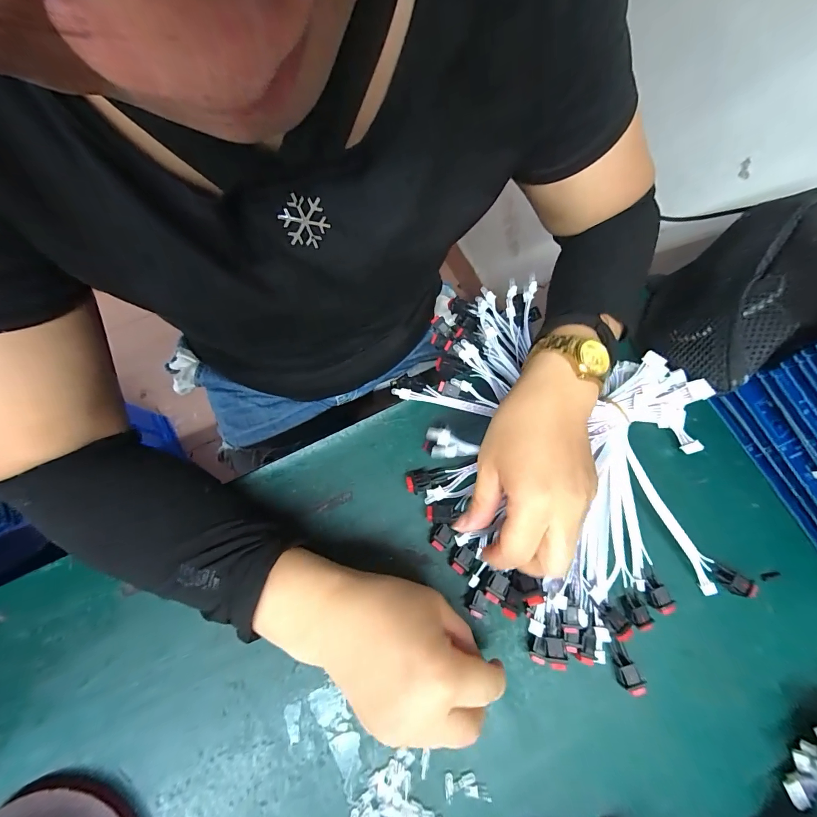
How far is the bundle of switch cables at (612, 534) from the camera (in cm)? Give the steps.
Opposite edges: (535, 280), (535, 662)
Actual size ≈ 30.1 cm
Size in pixels = 662 - 280 = 382 px
Focal length ≈ 350 px
Depth = focal length * actual size / size in pixels = 350 * 30.1 / 382 = 27.6 cm
